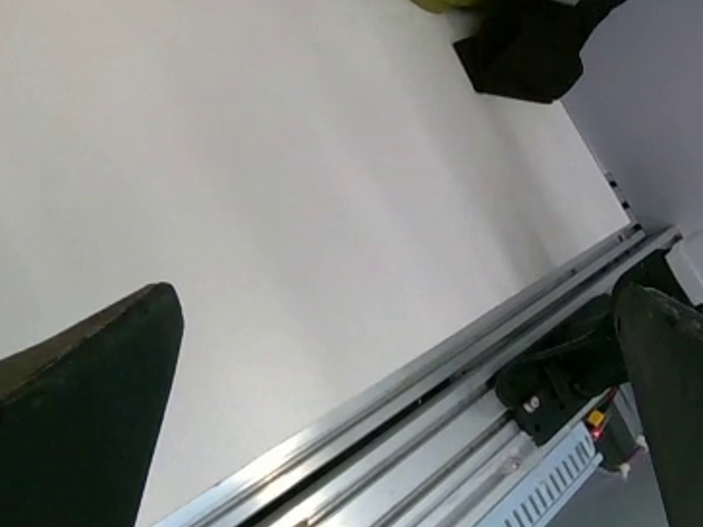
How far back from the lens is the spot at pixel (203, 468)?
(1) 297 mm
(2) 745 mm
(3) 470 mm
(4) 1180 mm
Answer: (3)
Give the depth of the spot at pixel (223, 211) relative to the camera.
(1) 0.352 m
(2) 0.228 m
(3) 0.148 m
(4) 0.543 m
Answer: (4)
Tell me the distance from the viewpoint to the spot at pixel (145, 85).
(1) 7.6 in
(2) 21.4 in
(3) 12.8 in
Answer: (2)
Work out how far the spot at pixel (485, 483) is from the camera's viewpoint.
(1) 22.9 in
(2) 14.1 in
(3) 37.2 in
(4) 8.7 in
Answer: (1)
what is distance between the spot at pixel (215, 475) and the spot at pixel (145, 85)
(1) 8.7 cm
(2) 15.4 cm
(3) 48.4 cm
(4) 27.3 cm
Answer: (4)
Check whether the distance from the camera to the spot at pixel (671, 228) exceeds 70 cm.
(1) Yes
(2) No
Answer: (1)
